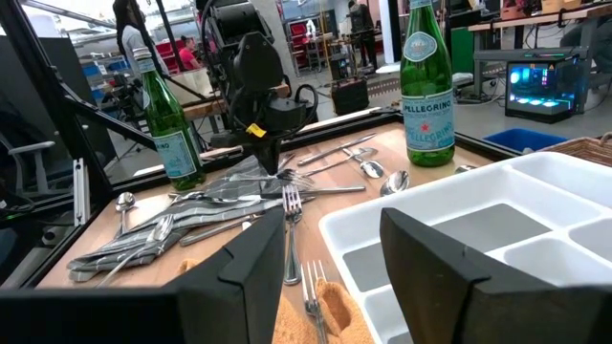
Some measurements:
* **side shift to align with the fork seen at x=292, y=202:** Left by 3.1 centimeters
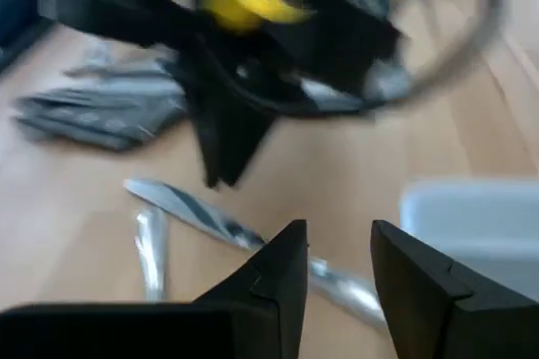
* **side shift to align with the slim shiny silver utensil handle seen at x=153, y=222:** Left by 12.0 centimeters
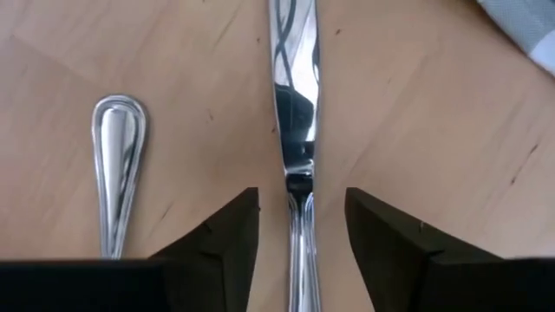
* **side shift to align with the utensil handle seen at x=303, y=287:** Right by 0.2 centimeters
